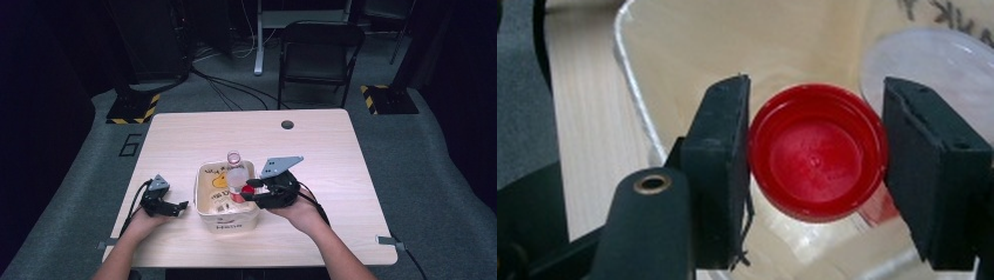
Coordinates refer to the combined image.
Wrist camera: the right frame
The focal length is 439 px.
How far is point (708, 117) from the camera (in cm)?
8.3
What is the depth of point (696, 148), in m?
0.072
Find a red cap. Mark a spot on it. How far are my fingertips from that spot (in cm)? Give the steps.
Where the fingertips would meet: at (812, 107), depth ≈ 11.2 cm
Red cap: at (815, 166), depth ≈ 9.4 cm
Ahead = object depth - fingertip depth = 9.4 - 11.2 = -1.8 cm
Right of the fingertips ≈ -0.1 cm
Down from the fingertips ≈ 1.2 cm
Straight-line distance = √(ahead² + right² + down²) = √((-1.8)² + (-0.1)² + 1.2²) = 2.2 cm
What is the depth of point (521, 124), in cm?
113.2
